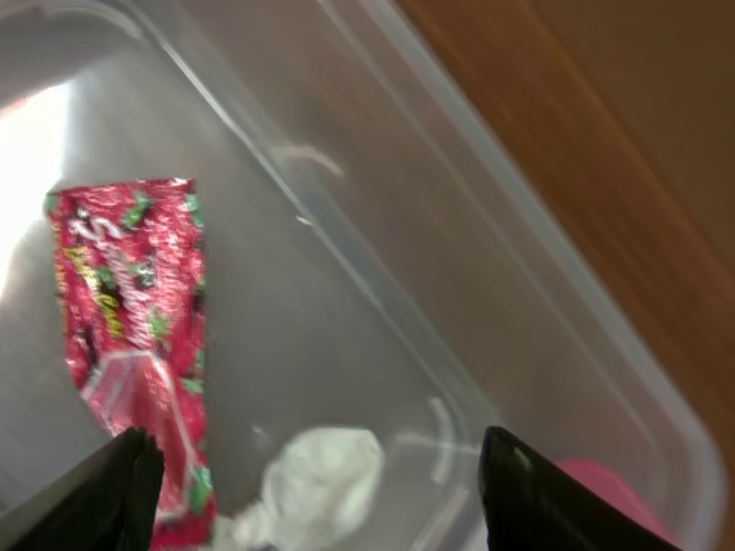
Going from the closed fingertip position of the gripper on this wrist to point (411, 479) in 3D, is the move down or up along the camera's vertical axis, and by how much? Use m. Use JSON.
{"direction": "down", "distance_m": 0.061}

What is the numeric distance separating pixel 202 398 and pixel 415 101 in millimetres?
129

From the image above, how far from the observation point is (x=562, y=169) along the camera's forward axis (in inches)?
13.37

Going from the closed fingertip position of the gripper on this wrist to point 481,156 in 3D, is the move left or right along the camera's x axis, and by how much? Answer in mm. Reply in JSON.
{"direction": "right", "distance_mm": 47}

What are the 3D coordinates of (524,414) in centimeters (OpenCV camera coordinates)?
(8.0, 7.1, 26.4)

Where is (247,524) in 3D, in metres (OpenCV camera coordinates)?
(-0.043, 0.088, 0.172)

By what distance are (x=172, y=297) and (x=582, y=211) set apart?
0.27 m

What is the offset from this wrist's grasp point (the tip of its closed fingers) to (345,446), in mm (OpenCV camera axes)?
(2, 28, 87)

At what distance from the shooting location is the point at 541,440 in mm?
259

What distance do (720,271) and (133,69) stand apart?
0.42 m

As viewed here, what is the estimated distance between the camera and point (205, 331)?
20.3cm

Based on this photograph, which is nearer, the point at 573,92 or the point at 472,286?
the point at 472,286

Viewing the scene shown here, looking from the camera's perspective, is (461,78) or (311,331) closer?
(311,331)

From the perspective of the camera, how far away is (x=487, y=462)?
0.310ft

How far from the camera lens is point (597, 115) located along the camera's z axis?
0.37m

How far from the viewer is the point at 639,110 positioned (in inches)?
14.57

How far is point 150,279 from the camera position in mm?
179

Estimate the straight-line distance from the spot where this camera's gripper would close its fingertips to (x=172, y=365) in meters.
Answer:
0.10

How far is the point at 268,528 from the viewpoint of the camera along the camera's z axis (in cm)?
17.2

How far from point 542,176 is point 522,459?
0.28 meters

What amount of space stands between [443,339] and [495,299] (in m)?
0.05

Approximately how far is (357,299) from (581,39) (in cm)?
26.2

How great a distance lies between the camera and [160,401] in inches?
6.83

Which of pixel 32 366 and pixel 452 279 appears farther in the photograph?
pixel 452 279

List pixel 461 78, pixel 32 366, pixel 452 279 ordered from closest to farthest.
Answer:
pixel 32 366
pixel 452 279
pixel 461 78

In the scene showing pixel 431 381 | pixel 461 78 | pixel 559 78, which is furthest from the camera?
pixel 559 78

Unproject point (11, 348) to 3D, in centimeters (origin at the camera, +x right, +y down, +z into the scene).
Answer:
(-12.8, 2.6, 16.6)
